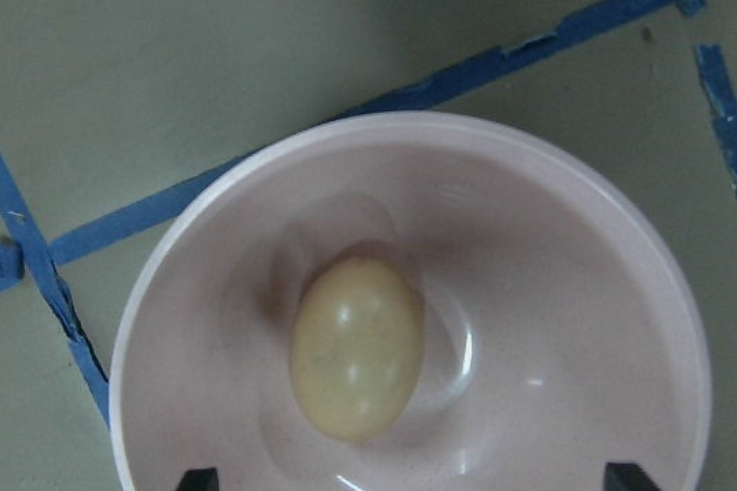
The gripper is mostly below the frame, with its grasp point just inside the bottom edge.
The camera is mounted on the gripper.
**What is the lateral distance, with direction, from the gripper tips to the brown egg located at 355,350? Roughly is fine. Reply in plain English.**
Roughly 13mm to the left for the brown egg located at 355,350.

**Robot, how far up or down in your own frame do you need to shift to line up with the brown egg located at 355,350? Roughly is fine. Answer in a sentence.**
I'd say 25mm up.

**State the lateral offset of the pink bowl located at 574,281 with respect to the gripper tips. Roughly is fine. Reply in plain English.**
Roughly 55mm to the right for the pink bowl located at 574,281.

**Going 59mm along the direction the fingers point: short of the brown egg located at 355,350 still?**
no

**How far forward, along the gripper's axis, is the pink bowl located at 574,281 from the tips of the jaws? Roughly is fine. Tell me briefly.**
43mm along the approach axis.

